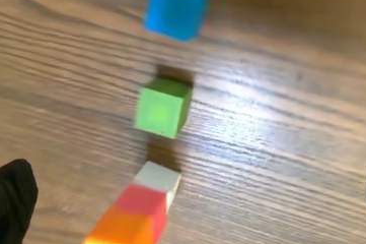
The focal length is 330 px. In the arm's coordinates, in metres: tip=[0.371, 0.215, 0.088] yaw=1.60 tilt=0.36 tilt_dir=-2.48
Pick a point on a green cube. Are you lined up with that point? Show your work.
Green cube: at (163, 109)
Going straight down, the gripper lands at: (232, 90)
Error right in the picture ≈ -0.035 m
Error up in the picture ≈ -0.007 m
Picture right, in the arm's axes = (cos(yaw), sin(yaw)) = (cos(1.60), sin(1.60)) = (-0.029, 1.000)
Picture up, in the arm's axes = (-sin(yaw), cos(yaw)) = (-1.000, -0.029)
Move = error right × picture right + error up × picture up = -0.035 × (-0.029, 1.000) + (-0.007) × (-1.000, -0.029) = (0.008, -0.035) m
Target = tip + move = (0.371, 0.215) + (0.008, -0.035) = (0.379, 0.180) m
Distance to move = √(0.008² + (-0.035)²) = 0.036 m
Lined up (within 0.02 m)? 0.036 ≥ 0.02, so no
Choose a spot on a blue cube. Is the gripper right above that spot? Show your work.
Blue cube: at (176, 9)
Going straight down, the gripper lands at: (232, 90)
Error right in the picture ≈ -0.029 m
Error up in the picture ≈ 0.048 m
Picture right, in the arm's axes = (cos(yaw), sin(yaw)) = (cos(1.60), sin(1.60)) = (-0.029, 1.000)
Picture up, in the arm's axes = (-sin(yaw), cos(yaw)) = (-1.000, -0.029)
Move = error right × picture right + error up × picture up = -0.029 × (-0.029, 1.000) + 0.048 × (-1.000, -0.029) = (-0.047, -0.030) m
Target = tip + move = (0.371, 0.215) + (-0.047, -0.030) = (0.324, 0.185) m
Distance to move = √((-0.047)² + (-0.030)²) = 0.056 m
Lined up (within 0.02 m)? 0.056 ≥ 0.02, so no
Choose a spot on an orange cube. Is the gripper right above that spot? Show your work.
Orange cube: at (118, 230)
Going straight down, the gripper lands at: (232, 90)
Error right in the picture ≈ -0.047 m
Error up in the picture ≈ -0.061 m
Picture right, in the arm's axes = (cos(yaw), sin(yaw)) = (cos(1.60), sin(1.60)) = (-0.029, 1.000)
Picture up, in the arm's axes = (-sin(yaw), cos(yaw)) = (-1.000, -0.029)
Move = error right × picture right + error up × picture up = -0.047 × (-0.029, 1.000) + (-0.061) × (-1.000, -0.029) = (0.062, -0.045) m
Target = tip + move = (0.371, 0.215) + (0.062, -0.045) = (0.433, 0.170) m
Distance to move = √(0.062² + (-0.045)²) = 0.077 m
Lined up (within 0.02 m)? 0.077 ≥ 0.02, so no
